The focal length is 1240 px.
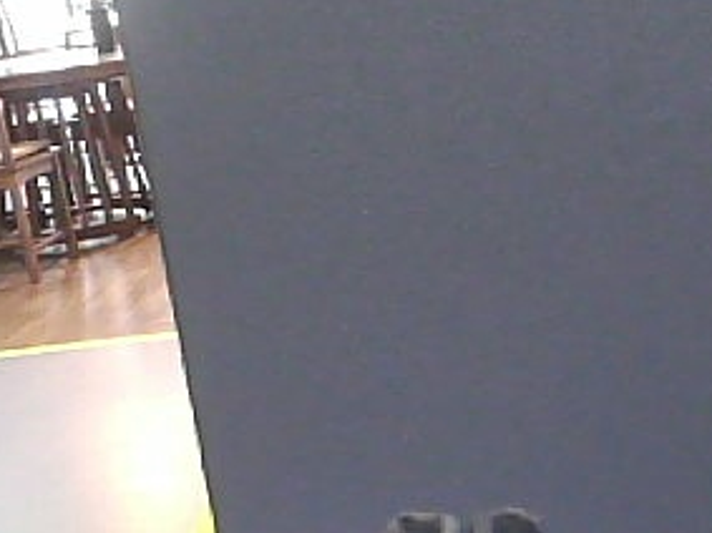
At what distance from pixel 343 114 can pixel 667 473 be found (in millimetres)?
211

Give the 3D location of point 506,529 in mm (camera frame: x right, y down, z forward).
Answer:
(14, 24, 113)

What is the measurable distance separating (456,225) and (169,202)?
0.119m

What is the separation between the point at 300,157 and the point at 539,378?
13.9 cm

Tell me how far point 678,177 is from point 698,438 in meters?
0.117

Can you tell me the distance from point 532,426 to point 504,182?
109 millimetres

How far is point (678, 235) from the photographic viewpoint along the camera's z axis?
51.0 centimetres

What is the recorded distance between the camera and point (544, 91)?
50.1cm

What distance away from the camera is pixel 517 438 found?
1.773ft

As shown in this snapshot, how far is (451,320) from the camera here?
1.736 ft

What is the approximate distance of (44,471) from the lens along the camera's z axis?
2.782 metres

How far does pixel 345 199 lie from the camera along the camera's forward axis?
0.519 m

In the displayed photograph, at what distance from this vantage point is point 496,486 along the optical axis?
1.794ft

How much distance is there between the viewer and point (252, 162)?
519mm

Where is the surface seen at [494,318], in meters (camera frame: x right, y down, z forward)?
(0.059, 0.022, 0.527)

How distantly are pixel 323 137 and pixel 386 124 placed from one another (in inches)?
1.04

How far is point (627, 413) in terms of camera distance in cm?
53.2

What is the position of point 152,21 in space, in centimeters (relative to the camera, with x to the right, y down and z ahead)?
(-8.0, -9.7, 50.6)
